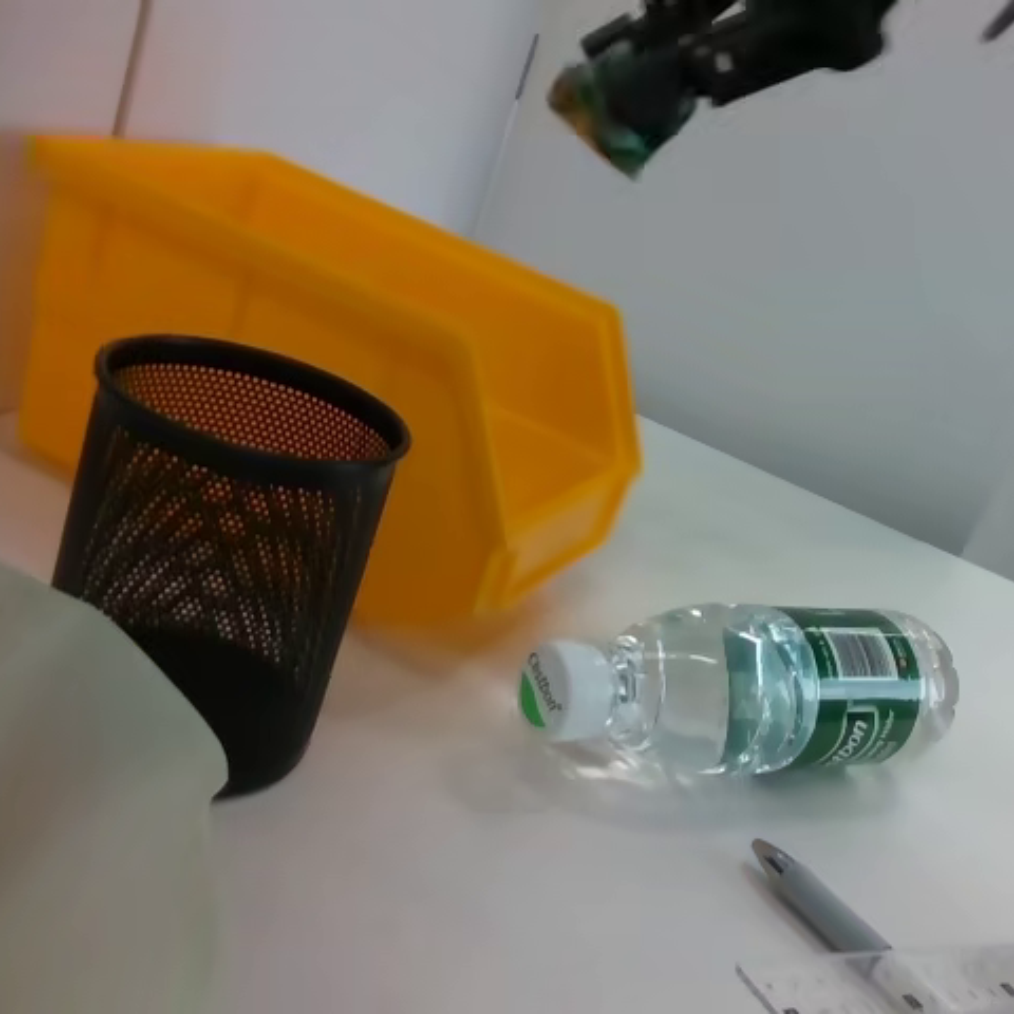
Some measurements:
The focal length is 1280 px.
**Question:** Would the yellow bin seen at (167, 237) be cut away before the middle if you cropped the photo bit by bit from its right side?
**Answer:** no

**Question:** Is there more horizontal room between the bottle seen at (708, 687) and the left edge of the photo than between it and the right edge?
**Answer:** yes

